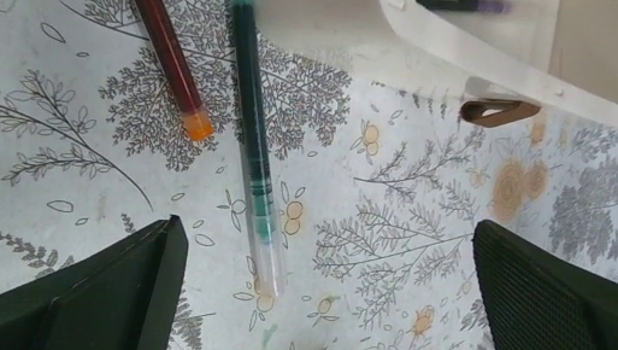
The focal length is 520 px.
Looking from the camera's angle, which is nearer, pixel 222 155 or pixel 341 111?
pixel 222 155

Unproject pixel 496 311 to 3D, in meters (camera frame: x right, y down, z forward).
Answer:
(0.045, 0.033, 0.124)

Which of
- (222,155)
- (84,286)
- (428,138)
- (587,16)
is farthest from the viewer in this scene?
(587,16)

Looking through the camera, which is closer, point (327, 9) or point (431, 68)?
point (327, 9)

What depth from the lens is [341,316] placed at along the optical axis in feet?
0.933

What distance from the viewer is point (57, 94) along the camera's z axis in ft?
0.588

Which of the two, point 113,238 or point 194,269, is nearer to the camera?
point 113,238

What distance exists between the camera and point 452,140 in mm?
323

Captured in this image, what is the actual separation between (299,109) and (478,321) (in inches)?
9.06

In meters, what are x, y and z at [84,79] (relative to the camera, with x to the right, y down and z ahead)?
(-0.078, -0.034, 0.184)

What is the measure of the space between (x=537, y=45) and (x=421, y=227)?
6.25 inches

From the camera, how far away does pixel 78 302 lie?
0.090m

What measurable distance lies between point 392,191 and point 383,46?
0.121 m

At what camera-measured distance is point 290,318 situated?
26.1cm

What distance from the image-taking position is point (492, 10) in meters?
0.316

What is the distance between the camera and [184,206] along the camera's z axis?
0.708ft

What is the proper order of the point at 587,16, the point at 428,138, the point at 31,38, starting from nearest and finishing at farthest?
the point at 31,38 < the point at 428,138 < the point at 587,16

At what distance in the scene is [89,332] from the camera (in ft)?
0.308

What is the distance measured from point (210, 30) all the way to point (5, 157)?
3.45 inches

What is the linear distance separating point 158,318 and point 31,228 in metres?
0.081

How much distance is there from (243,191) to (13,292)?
0.141m

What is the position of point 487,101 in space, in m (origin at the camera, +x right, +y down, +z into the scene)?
(0.094, -0.038, 0.268)

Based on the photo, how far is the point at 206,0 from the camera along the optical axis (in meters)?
0.207
